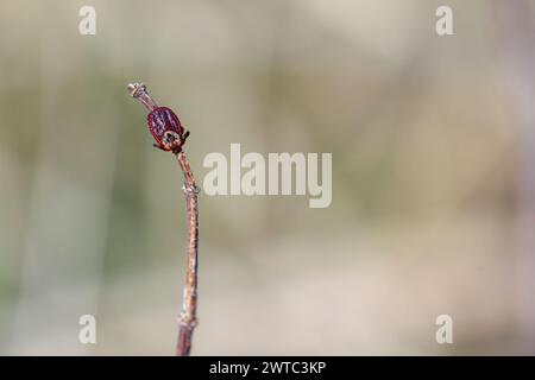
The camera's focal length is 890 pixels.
- Looking at this photo, what's the depth of the thin brown stem at pixel (190, 260)? [inches] Leave out the unit.
= 3.6
